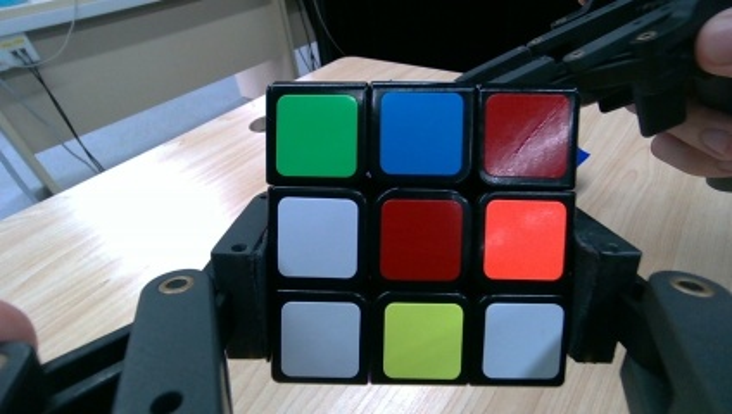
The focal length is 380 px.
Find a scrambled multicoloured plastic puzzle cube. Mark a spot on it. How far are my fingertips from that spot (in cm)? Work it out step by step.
Where the fingertips would meet: pixel (399, 213), depth ≈ 11.2 cm
Scrambled multicoloured plastic puzzle cube: pixel (420, 169), depth ≈ 7.5 cm
Ahead = object depth − fingertip depth = 7.5 − 11.2 = -3.7 cm
Right of the fingertips ≈ 0.1 cm
Down from the fingertips ≈ -0.9 cm
Straight-line distance = √(ahead² + right² + down²) = √((-3.7)² + 0.1² + (-0.9)²) = 3.8 cm
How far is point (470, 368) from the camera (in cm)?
7.9
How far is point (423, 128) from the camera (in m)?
0.074
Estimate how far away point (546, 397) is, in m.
0.191
